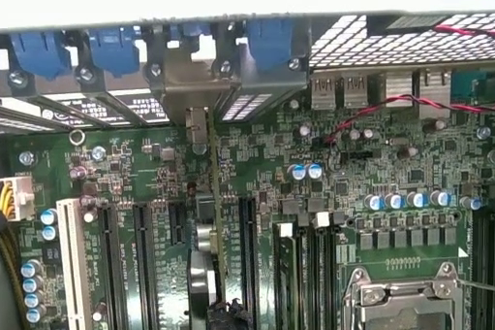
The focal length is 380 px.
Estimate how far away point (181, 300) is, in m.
0.232
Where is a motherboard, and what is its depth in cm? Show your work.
Position in the image: (339, 240)
Opposite edges: (16, 225), (485, 247)
Apparent size = sqrt((485 - 16)^2 + (247 - 225)^2) = 470 px
Real size ≈ 28.3 cm
Distance = focal length * real size / apparent size = 380 * 28.3 / 470 = 22.9 cm
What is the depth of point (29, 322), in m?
0.226
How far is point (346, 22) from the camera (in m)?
0.122
